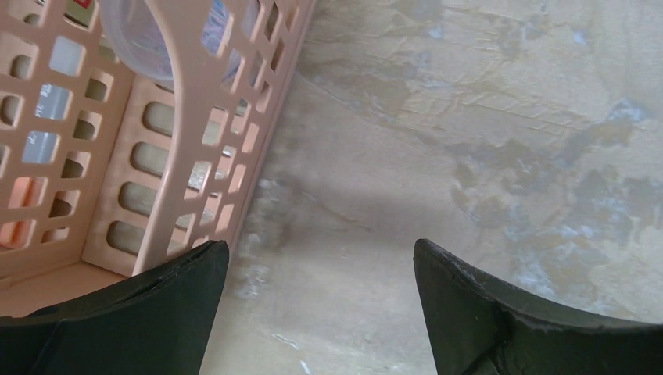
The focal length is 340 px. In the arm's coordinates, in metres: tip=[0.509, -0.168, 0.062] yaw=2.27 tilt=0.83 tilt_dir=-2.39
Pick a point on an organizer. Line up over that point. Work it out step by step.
Organizer: at (130, 168)
Spot straight below the gripper: (326, 235)
Offset right in the image: about -0.116 m
Offset up in the image: about 0.038 m
Image right, in the arm's axes = (cos(yaw), sin(yaw)) = (cos(2.27), sin(2.27)) = (-0.644, 0.765)
Image up, in the arm's axes = (-sin(yaw), cos(yaw)) = (-0.765, -0.644)
Move = offset right * image right + offset up * image up = -0.116 * (-0.644, 0.765) + 0.038 * (-0.765, -0.644) = (0.046, -0.113) m
Goal = tip + move = (0.509, -0.168) + (0.046, -0.113) = (0.555, -0.281) m
Distance to move = sqrt(0.046^2 + (-0.113)^2) = 0.122 m
Lined up already (within 0.02 m)? 0.122 >= 0.02, so no
